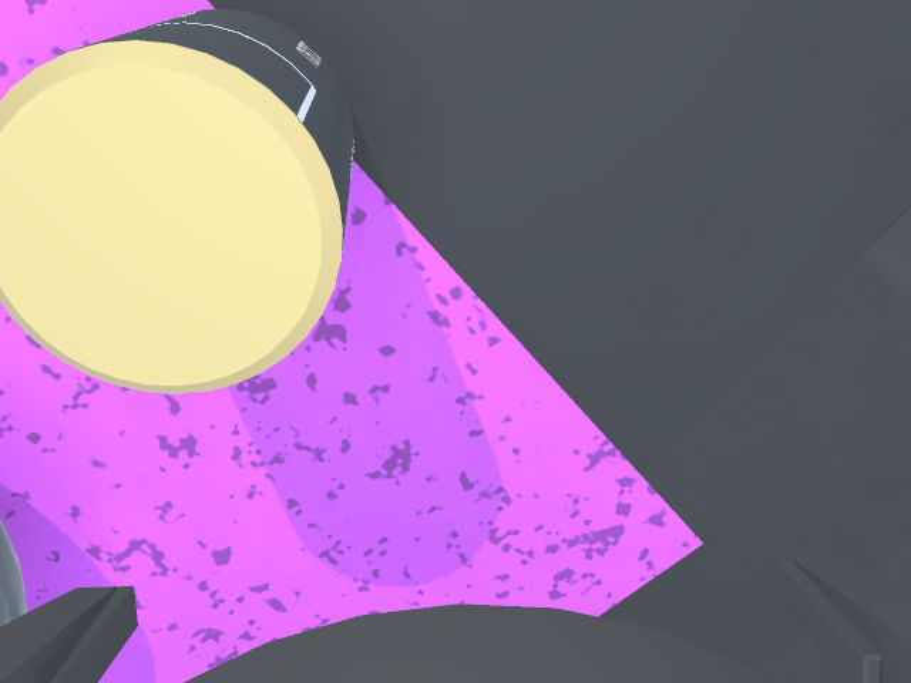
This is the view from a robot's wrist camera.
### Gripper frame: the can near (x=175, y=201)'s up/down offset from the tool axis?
Up 6.4 cm.

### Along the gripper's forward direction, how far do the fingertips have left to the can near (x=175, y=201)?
3.8 cm.

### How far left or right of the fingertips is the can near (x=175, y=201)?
Left 5.5 cm.

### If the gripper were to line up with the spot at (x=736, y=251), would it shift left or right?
Right.

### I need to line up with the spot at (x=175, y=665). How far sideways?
Left 11.3 cm.

